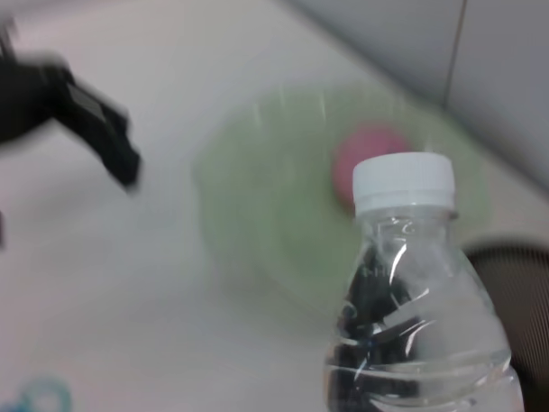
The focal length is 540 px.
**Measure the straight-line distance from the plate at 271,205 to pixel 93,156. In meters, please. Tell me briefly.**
The estimated distance from pixel 93,156 to the plate at 271,205 is 0.189 meters.

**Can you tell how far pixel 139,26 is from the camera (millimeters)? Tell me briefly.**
The z-distance from the camera to pixel 139,26 is 700 millimeters.

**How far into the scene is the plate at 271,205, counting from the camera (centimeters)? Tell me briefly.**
The estimated depth of the plate at 271,205 from the camera is 46.3 centimeters.

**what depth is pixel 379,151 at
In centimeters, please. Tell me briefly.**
Measured from the camera, pixel 379,151 is 42.3 centimeters away.

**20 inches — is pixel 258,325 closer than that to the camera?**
yep

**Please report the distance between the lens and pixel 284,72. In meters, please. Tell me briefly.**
The distance from the camera to pixel 284,72 is 0.616 meters.

